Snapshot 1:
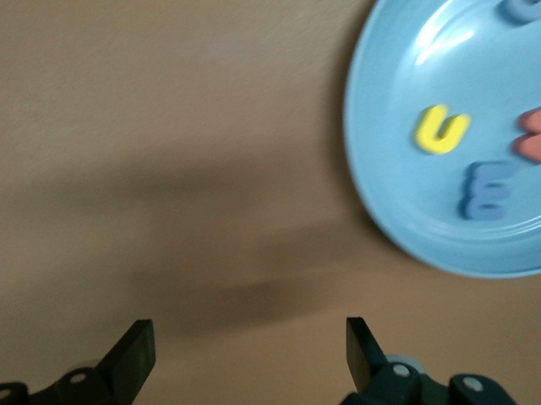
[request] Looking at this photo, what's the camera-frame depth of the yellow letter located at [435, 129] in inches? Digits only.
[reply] 7.2
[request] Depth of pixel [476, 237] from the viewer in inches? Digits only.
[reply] 8.1
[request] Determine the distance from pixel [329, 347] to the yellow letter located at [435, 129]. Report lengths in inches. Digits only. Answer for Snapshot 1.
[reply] 6.5
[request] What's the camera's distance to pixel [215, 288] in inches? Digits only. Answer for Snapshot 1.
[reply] 8.8
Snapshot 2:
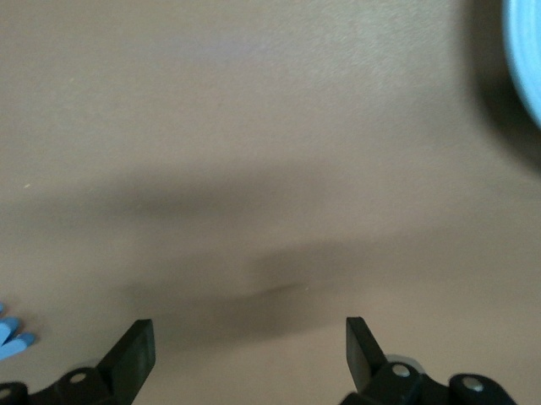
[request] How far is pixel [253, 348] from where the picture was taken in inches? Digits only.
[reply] 9.0
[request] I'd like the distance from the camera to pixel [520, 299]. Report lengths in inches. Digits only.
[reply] 8.5
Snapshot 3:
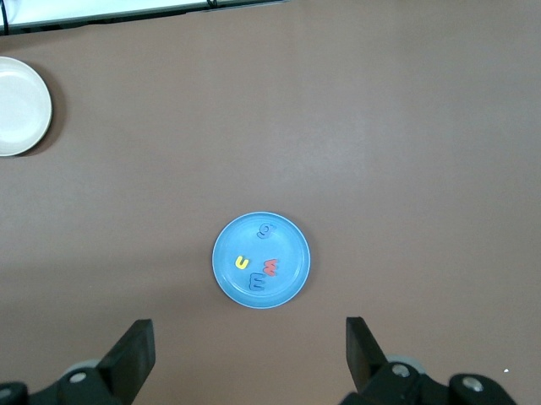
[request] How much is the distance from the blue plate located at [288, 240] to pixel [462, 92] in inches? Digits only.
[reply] 18.5
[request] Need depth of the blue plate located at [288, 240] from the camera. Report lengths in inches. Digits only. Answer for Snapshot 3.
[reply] 26.7
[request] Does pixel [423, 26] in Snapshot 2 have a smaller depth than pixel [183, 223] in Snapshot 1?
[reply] Yep.
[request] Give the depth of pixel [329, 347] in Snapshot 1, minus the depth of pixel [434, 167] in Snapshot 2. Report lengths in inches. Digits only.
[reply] 1.8
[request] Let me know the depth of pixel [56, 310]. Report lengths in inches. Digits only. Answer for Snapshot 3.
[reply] 27.4
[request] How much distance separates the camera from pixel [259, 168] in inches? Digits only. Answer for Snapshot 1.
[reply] 7.8
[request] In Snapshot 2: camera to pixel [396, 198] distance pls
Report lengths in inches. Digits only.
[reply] 7.8
